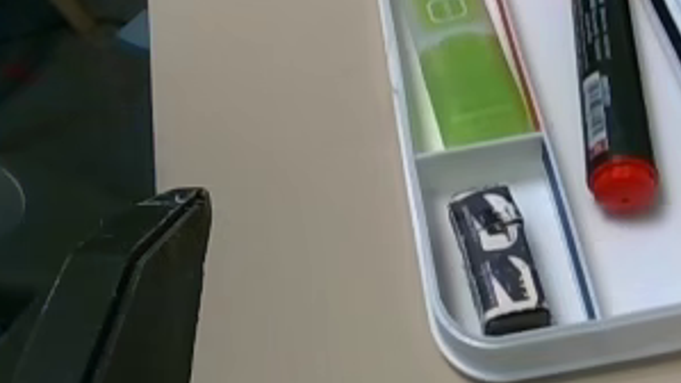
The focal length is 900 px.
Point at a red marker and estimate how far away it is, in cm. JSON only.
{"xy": [622, 178], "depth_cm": 23.1}
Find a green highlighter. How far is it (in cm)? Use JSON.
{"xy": [474, 94], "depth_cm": 26.0}
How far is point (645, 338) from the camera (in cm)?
20.7
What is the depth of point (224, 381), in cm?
22.4
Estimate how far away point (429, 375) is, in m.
0.22
